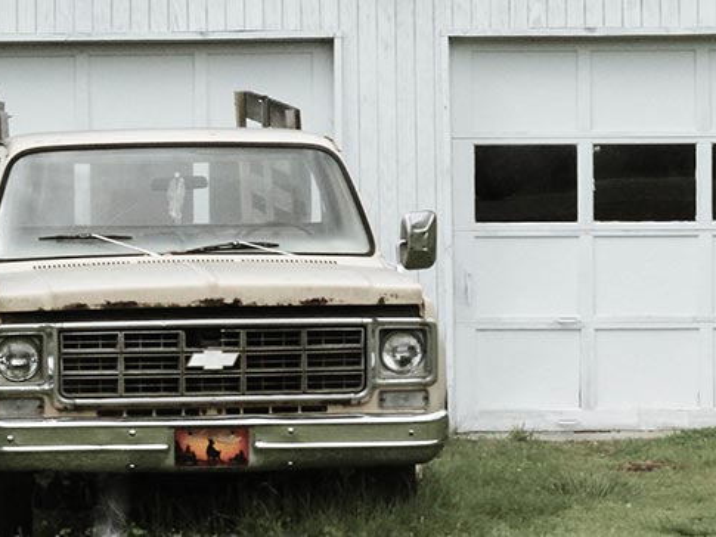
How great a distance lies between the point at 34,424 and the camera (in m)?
8.92

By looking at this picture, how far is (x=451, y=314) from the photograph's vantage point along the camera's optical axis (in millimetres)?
13855

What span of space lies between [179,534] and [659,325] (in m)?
4.87

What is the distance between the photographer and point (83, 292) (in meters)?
8.96

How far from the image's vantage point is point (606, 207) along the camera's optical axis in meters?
13.9

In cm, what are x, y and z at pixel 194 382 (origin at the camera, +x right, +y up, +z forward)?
(-56, -39, 907)

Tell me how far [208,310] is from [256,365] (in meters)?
0.26

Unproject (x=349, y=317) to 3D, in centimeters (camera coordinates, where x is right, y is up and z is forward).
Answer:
(-3, -17, 907)

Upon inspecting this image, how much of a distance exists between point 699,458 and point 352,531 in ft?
11.1

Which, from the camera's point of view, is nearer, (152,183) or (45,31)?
(152,183)

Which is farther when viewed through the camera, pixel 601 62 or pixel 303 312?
pixel 601 62

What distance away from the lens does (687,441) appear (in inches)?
517

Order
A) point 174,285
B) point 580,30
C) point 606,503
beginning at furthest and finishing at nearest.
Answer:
point 580,30 > point 606,503 > point 174,285

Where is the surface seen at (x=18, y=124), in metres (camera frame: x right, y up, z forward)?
(-1.78, 0.76, 13.87)

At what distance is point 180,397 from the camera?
356 inches

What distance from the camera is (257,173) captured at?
1009 centimetres

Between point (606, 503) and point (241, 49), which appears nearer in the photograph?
point (606, 503)

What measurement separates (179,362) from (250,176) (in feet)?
4.17

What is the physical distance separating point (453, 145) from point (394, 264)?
3886 millimetres

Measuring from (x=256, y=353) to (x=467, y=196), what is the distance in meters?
5.01

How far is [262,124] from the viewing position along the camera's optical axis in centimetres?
1139

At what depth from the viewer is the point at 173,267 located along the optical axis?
932 centimetres

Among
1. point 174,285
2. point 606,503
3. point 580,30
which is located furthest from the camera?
point 580,30
